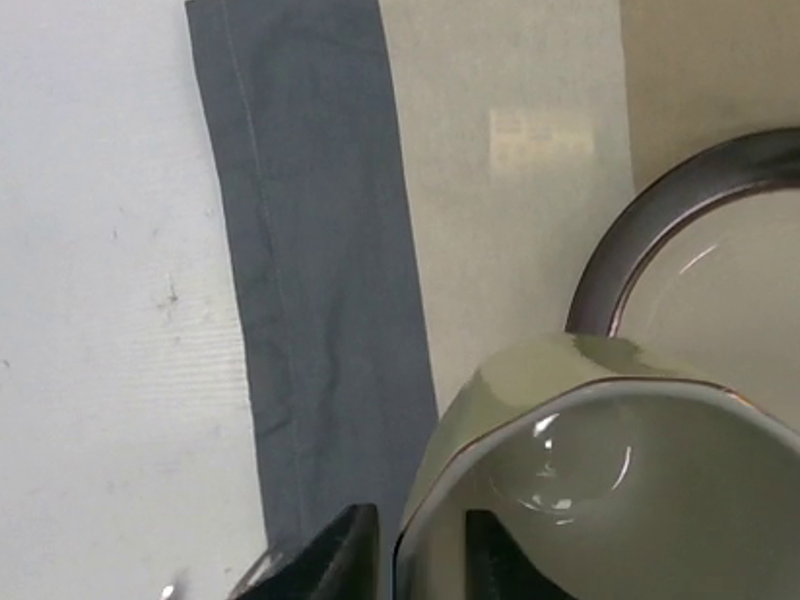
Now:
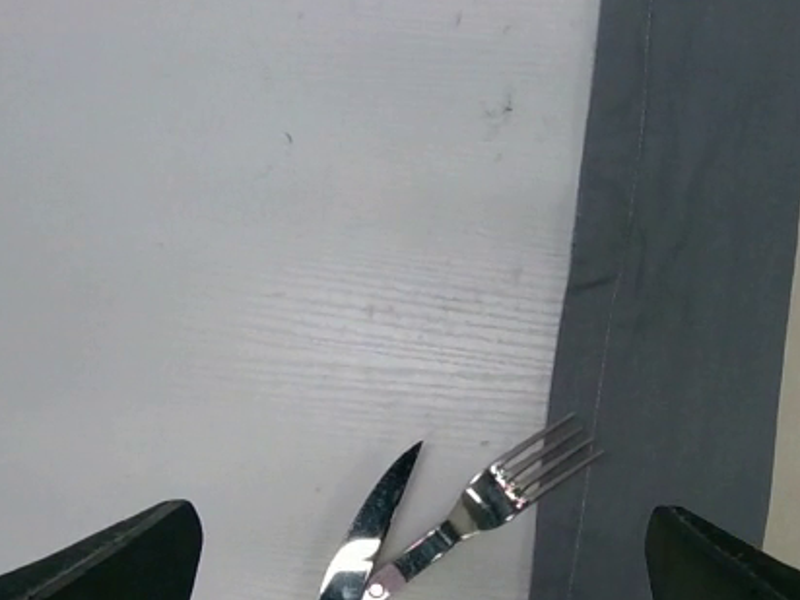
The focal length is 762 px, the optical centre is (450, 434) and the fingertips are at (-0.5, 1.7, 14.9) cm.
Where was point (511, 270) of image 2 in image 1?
[211, 429]
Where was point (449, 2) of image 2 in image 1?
[103, 221]
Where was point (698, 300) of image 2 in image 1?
[360, 421]
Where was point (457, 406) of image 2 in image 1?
[198, 546]
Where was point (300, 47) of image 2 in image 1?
out of view
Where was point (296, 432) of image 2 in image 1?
[81, 595]
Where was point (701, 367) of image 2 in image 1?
[377, 474]
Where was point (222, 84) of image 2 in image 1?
out of view
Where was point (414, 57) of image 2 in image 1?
[87, 273]
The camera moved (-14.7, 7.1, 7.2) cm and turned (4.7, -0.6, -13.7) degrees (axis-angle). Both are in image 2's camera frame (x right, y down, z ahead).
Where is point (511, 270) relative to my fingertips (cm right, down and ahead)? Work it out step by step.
Same point in image 1: (211, 429)
Lens distortion: small
With the camera's turn undone = (211, 429) rotated by (-4.7, 0.6, 13.7) degrees = (220, 436)
Parallax in x = 220 - 511 = -291 px
Pixels from centre = 220 - 450 = -230 px
Depth = (focal length * move right - pixels from centre * move ahead) / parallax = (762 * (-14.7) - (-230) * 7.2) / (-291) = (-11201.4 - (-1656)) / (-291) = -9545.4 / (-291) = 32.8 cm
Right of the camera = (x - centre x) * depth / focal length = (511 - 450) * 32.8 / 762 = 2.6 cm
Down from the camera = (y - centre y) * depth / focal length = (270 - 434) * 32.8 / 762 = -7.1 cm
Offset = (right, down, depth) - fingertips = (2.6, -7.1, 32.8) - (-0.5, 1.7, 14.9) = (3.1, -8.8, 17.9) cm
Would closing now pinch that exact spot? no
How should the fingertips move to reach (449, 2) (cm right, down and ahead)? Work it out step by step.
Same point in image 1: (103, 221)
Lens distortion: small
With the camera's turn undone = (103, 221) rotated by (-4.7, 0.6, 13.7) degrees = (172, 215)
Parallax in x = 172 - 449 = -277 px
Pixels from centre = 172 - 450 = -278 px
Depth = (focal length * move right - pixels from centre * move ahead) / parallax = (762 * (-14.7) - (-278) * 7.2) / (-277) = (-11201.4 - (-2001.6)) / (-277) = -9199.8 / (-277) = 33.2 cm
Right of the camera ≈ -0.1 cm
Down from the camera ≈ -19.0 cm
Offset = (right, down, depth) - fingertips = (-0.1, -19.0, 33.2) - (-0.5, 1.7, 14.9) = (0.4, -20.7, 18.3) cm
Would closing now pinch that exact spot? no
